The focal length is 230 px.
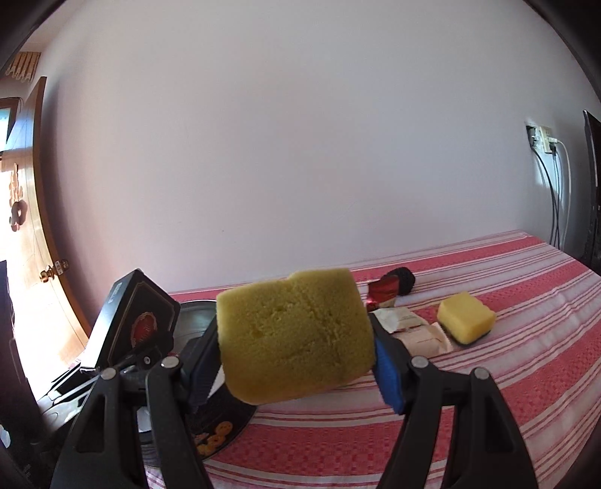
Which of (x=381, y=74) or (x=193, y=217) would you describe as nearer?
(x=381, y=74)

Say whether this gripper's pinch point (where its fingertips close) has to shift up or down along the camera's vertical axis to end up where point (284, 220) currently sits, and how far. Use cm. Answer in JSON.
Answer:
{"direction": "up", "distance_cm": 10.9}

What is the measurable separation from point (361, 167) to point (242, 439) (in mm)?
466

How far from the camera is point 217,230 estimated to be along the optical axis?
1.593ft

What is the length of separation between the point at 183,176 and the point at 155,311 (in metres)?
0.364

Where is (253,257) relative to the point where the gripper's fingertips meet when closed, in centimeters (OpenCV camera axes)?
(-8.9, -3.4, 37.2)

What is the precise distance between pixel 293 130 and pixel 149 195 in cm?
37.1

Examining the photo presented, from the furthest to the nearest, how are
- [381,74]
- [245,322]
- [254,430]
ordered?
[381,74] → [254,430] → [245,322]

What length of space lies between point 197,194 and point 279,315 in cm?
45.6

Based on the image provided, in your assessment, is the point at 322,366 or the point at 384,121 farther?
the point at 384,121

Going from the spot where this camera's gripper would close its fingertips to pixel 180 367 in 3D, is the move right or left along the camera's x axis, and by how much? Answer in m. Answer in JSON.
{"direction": "left", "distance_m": 0.041}

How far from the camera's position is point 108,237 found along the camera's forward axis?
0.525 meters

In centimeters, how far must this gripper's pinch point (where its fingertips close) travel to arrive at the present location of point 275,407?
14.3

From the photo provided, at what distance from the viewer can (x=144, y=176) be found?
45.3 centimetres

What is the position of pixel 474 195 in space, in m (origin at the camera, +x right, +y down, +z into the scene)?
(0.419, -0.141, 0.397)

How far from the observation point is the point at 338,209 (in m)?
0.447

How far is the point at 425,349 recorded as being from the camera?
0.649ft

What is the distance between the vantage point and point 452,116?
34.3 cm

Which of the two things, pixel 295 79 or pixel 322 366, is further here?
pixel 295 79

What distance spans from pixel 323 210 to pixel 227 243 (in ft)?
0.716

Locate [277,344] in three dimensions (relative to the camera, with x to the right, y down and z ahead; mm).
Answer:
(-6, 32, 80)

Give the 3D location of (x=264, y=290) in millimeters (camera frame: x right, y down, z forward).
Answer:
(-12, 13, 91)

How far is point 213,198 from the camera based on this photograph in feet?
1.511

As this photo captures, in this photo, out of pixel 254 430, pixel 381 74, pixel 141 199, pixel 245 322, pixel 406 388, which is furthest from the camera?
pixel 141 199

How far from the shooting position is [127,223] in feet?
1.650

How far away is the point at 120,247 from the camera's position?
0.531m

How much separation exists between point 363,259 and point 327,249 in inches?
3.18
